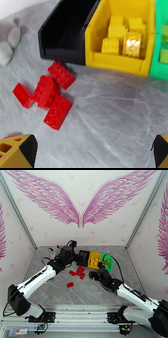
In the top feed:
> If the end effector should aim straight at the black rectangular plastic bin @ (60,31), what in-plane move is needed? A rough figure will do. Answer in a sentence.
The move is 9 centimetres left and 3 centimetres up.
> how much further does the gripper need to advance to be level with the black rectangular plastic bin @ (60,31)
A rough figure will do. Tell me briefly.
Around 31 centimetres forward.
